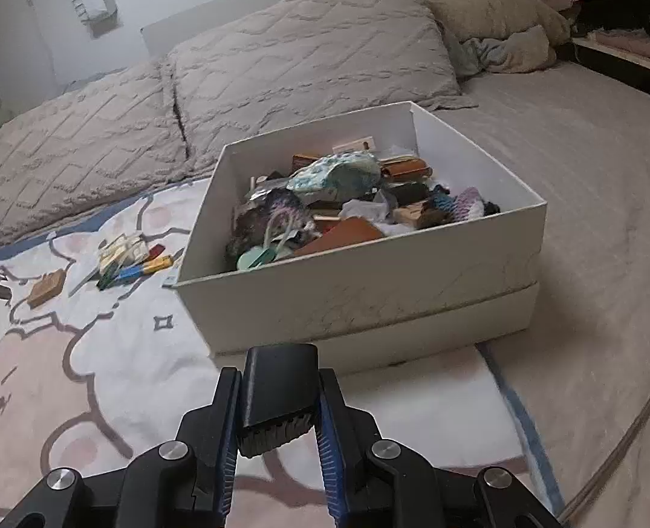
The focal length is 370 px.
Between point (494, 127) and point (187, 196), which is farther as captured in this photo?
point (494, 127)

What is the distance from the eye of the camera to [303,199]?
377 millimetres

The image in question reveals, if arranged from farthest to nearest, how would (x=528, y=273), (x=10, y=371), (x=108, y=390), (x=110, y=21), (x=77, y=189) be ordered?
(x=110, y=21), (x=77, y=189), (x=10, y=371), (x=108, y=390), (x=528, y=273)

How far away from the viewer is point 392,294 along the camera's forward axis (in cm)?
24.7

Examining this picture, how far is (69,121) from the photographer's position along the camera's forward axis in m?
0.76

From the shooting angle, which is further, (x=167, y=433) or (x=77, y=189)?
(x=77, y=189)

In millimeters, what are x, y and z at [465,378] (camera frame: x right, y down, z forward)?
(103, 80, 247)

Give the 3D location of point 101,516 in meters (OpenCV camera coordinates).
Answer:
(-0.044, 0.052, 0.053)

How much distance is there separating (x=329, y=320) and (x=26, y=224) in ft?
3.06

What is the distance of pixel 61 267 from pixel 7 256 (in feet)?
0.84

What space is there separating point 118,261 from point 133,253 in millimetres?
31

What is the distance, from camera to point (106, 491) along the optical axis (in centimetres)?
5.8

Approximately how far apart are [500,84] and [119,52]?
1.26 m

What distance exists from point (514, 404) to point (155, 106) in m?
0.94

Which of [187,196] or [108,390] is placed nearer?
[108,390]

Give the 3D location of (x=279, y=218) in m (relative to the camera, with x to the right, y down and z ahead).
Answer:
(-0.039, -0.040, 0.324)

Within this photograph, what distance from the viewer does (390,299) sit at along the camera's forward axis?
24.9 cm

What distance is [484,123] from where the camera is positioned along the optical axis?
65.3cm

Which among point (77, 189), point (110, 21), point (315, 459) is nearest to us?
point (315, 459)

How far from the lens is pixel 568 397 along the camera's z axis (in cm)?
22.2

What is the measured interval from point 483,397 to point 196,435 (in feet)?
0.69

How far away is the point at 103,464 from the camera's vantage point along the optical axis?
0.781ft

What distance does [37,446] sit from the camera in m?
0.26
